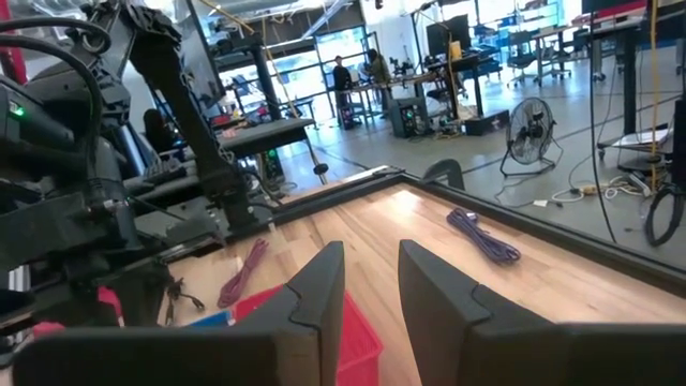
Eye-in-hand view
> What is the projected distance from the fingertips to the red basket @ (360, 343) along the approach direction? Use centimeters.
11.7 cm
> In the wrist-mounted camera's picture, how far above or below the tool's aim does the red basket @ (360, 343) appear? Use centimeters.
14.8 cm down
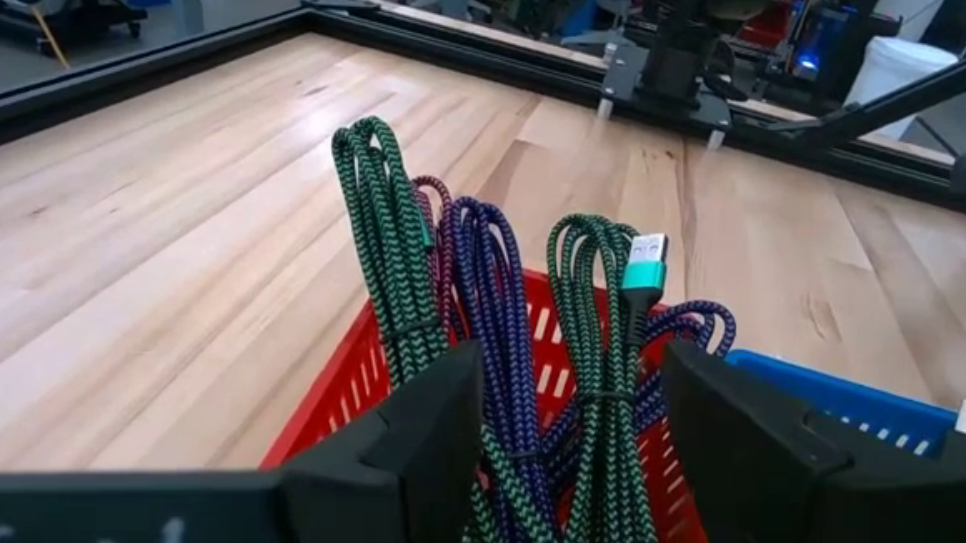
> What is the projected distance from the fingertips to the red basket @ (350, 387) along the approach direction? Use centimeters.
4.3 cm
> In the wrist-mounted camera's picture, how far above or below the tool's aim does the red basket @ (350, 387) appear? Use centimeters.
3.1 cm down
